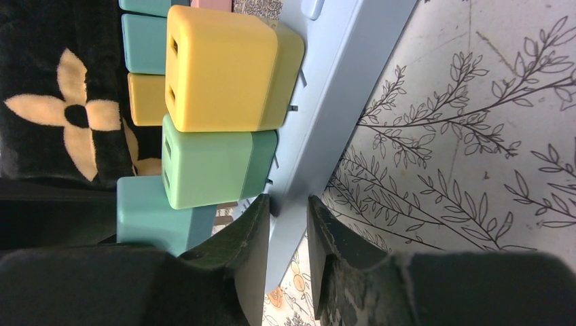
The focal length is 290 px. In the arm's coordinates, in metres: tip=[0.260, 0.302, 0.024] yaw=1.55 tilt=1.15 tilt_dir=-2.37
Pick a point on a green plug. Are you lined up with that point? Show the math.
Green plug: pixel (211, 170)
Spot straight below the gripper: (289, 202)
Offset right in the image ~ 0.001 m
Offset up in the image ~ 0.021 m
Image right, in the arm's axes = (cos(yaw), sin(yaw)) = (cos(1.55), sin(1.55)) = (0.021, 1.000)
Image up, in the arm's axes = (-sin(yaw), cos(yaw)) = (-1.000, 0.021)
Move = offset right * image right + offset up * image up = 0.001 * (0.021, 1.000) + 0.021 * (-1.000, 0.021) = (-0.021, 0.001) m
Goal = tip + move = (0.260, 0.302) + (-0.021, 0.001) = (0.239, 0.303) m
Length of the move = sqrt((-0.021)**2 + 0.001**2) = 0.021 m
Lined up (within 0.02 m)? 0.021 >= 0.02, so no
